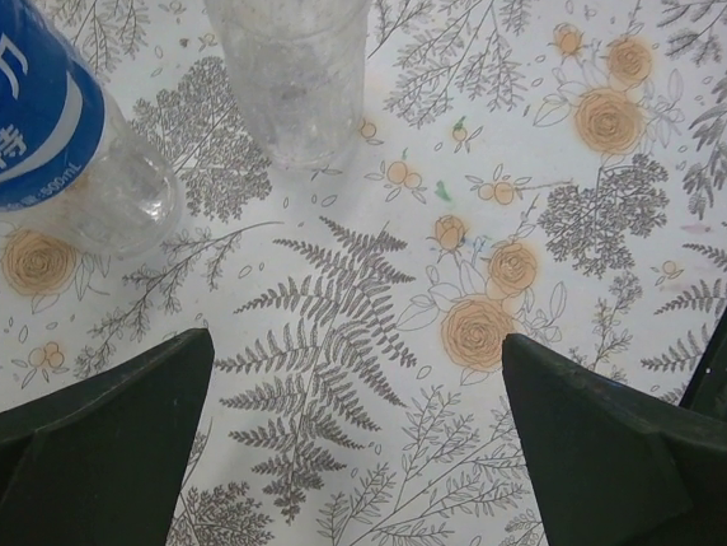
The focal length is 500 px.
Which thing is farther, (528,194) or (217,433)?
(528,194)

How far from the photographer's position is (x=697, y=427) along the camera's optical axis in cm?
7.7

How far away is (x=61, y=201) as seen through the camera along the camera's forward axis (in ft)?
0.589

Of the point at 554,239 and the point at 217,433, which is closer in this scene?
the point at 217,433

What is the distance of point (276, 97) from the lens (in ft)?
0.711

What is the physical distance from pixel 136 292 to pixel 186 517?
11.8cm

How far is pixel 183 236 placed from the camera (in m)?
0.268

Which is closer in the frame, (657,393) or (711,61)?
(657,393)

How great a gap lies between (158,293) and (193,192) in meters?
0.058

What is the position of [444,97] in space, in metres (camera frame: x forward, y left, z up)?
(0.288, -0.046, 0.101)

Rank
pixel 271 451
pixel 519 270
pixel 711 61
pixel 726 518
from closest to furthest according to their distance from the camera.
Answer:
pixel 726 518, pixel 271 451, pixel 519 270, pixel 711 61

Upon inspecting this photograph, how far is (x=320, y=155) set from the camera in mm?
268

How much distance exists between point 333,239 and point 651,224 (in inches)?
7.10

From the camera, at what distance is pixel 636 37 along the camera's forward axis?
0.301 metres

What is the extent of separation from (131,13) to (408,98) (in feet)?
0.548

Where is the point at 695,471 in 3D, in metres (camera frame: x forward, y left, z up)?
(0.066, -0.045, -0.027)

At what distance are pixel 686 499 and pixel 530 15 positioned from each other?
0.301 meters

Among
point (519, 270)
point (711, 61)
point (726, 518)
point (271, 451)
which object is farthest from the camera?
point (711, 61)

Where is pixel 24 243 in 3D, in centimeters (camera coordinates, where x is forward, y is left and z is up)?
(26.3, 18.1, 1.6)

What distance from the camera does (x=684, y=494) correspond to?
69mm

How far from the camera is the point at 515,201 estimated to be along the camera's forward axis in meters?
0.280

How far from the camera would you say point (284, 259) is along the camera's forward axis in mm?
269

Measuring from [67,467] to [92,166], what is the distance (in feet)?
0.430
